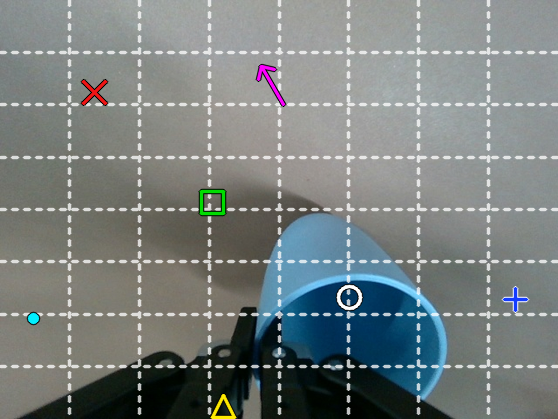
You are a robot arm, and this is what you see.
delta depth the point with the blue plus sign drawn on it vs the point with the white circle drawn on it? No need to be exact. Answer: 4 cm
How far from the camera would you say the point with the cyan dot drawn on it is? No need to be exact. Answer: 25 cm
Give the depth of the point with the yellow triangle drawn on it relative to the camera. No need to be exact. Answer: 9 cm
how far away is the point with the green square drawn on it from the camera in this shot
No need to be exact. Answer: 22 cm
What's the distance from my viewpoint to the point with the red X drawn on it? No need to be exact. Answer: 20 cm
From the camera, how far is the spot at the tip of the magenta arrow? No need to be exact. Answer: 20 cm
